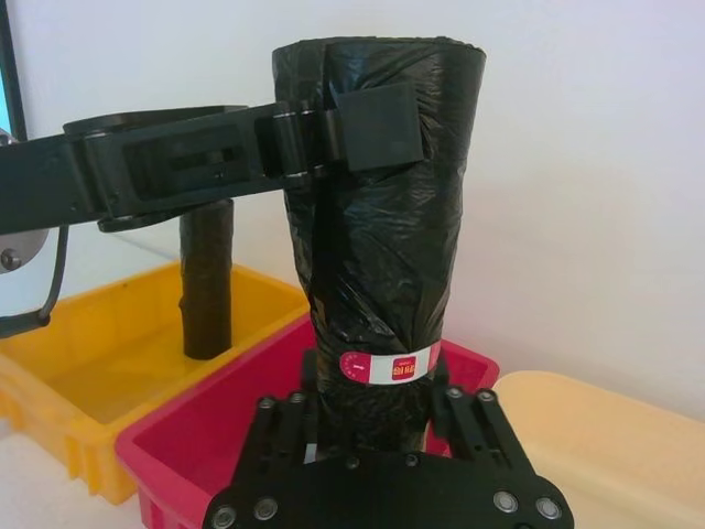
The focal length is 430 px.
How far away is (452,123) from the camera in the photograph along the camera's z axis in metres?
0.104

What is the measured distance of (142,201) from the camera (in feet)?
0.315

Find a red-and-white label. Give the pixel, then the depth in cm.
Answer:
[388, 365], 13.0 cm

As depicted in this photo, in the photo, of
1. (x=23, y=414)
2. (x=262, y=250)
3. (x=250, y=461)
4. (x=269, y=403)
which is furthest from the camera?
(x=262, y=250)

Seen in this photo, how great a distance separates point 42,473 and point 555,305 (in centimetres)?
42.2

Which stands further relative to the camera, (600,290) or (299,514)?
(600,290)

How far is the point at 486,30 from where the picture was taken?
1.167ft

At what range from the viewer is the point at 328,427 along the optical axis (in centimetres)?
14.4

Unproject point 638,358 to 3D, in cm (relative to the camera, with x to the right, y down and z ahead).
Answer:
(24.4, 8.1, 36.9)

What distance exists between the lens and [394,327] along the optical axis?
0.408 ft

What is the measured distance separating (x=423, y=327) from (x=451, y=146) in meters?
0.053

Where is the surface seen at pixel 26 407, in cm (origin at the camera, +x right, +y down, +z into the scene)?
(-21.0, 9.1, 27.5)

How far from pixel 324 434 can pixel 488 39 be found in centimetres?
34.6

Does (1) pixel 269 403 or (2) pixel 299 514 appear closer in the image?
(2) pixel 299 514

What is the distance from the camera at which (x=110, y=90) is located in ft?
1.959

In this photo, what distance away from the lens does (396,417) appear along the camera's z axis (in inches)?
5.52

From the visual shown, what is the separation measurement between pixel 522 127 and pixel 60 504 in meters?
0.434

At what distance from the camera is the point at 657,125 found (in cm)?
31.6
